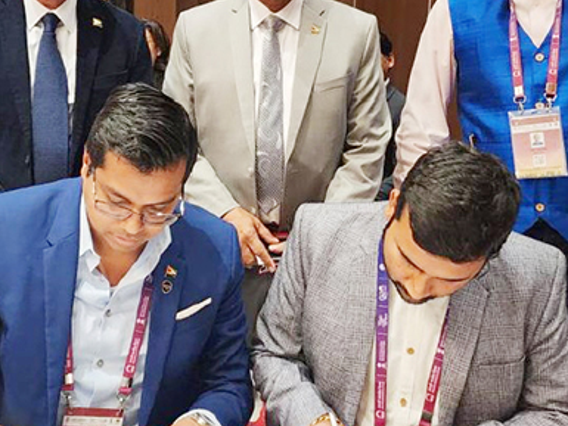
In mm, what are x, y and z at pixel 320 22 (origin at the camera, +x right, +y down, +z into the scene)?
(72, -374, 1942)

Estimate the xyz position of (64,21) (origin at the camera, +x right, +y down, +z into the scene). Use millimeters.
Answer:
(-378, -330, 1700)

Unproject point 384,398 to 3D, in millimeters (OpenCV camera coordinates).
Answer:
(163, 302, 1611)

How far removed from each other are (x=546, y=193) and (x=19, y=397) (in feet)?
2.94

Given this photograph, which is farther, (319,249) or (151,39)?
(151,39)

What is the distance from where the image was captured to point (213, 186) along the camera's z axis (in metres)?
1.92

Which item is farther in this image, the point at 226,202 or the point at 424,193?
the point at 226,202

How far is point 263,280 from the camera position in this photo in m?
1.98

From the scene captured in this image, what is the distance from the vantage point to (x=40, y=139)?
1.71 meters

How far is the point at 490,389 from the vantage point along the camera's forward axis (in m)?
1.61

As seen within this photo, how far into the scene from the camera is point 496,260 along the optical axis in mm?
1609

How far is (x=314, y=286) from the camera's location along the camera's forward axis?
168 centimetres

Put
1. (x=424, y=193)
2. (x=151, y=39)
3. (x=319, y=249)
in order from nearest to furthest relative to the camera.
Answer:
(x=424, y=193) < (x=319, y=249) < (x=151, y=39)

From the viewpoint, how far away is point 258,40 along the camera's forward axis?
195cm

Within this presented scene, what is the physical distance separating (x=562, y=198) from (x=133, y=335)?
73 centimetres

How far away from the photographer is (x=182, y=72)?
1972mm

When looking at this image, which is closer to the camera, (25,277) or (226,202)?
(25,277)

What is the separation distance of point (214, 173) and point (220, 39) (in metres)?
0.26

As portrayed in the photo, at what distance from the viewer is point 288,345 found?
1710 mm

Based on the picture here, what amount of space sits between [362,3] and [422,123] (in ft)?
1.32

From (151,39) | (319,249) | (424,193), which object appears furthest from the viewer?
(151,39)

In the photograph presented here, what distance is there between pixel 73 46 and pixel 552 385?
3.25ft

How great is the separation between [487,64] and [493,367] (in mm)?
488
